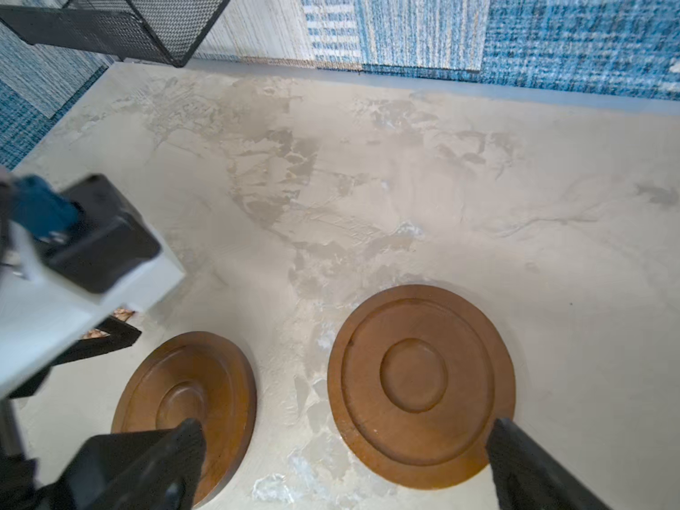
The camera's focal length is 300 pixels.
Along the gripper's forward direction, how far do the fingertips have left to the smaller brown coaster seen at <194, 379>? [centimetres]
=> 10.2
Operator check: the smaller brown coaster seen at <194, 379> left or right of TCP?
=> left
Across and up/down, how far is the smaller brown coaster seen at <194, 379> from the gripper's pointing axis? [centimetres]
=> 10.8 to the left; 8.1 down
